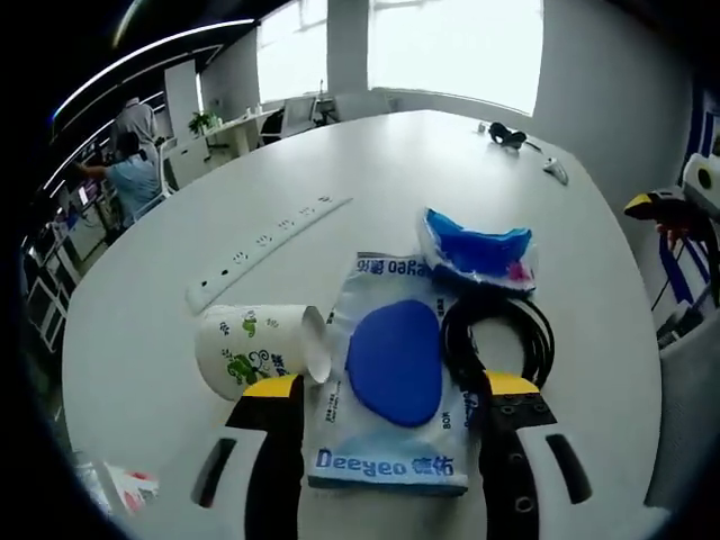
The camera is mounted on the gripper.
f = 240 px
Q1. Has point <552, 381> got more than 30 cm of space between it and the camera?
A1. No.

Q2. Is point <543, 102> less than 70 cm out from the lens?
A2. No.

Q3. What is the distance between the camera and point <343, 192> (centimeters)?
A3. 39.1 cm.

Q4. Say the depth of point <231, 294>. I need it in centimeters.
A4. 23.2 cm.

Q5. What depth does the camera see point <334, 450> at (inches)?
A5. 4.8 in.

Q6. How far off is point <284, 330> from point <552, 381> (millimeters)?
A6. 225 mm.

